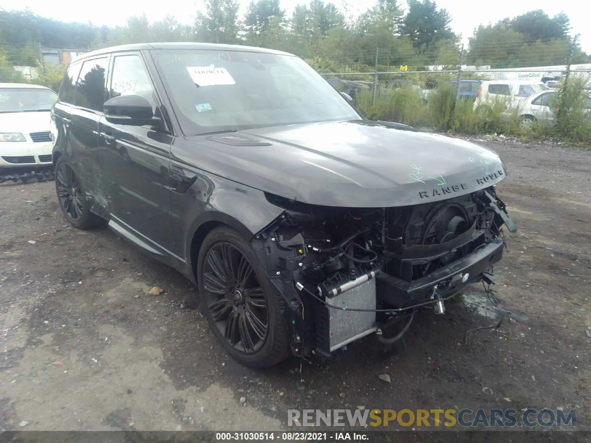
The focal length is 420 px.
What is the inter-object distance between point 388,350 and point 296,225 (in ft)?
3.81

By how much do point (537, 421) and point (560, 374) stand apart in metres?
0.48

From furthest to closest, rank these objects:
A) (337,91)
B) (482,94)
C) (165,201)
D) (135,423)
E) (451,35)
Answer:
(451,35)
(482,94)
(337,91)
(165,201)
(135,423)

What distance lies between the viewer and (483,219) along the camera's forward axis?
2.76 metres

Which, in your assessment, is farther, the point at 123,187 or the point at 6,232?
the point at 6,232

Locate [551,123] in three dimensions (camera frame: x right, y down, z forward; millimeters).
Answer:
(6478, -2489, 10617)

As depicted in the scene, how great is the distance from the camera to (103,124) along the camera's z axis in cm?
367

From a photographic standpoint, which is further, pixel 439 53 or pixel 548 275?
pixel 439 53

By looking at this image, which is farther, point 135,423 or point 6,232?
point 6,232

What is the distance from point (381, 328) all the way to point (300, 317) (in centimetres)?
50

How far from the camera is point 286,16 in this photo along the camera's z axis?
3934 cm

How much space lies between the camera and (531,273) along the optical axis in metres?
3.71

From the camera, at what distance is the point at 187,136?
2773 millimetres

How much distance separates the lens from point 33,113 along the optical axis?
778cm

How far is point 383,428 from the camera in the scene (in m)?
2.19

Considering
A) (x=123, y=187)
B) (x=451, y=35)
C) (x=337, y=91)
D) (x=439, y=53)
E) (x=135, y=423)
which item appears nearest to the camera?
(x=135, y=423)

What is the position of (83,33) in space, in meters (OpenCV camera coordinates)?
(-29.53, -26.31, 58.53)

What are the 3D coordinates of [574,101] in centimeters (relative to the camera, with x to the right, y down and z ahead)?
(669, -287, 1005)

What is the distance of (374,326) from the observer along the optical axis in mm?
2338

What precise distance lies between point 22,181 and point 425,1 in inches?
2204

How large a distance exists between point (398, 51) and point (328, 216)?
33472mm

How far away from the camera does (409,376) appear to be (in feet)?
8.34

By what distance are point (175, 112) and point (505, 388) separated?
2695mm
